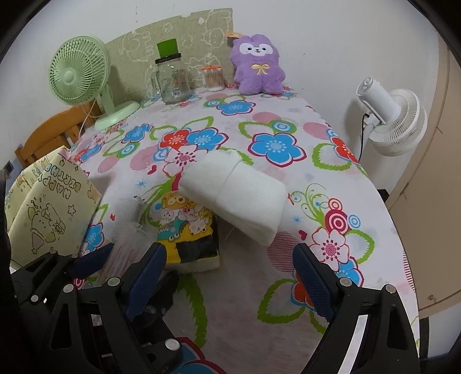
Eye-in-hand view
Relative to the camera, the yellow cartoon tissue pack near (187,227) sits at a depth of 5.4 inches.
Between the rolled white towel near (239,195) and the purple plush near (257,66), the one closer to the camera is the rolled white towel.
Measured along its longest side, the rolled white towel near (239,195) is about 3.4 inches.
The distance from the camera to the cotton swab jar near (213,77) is 16.6 inches.
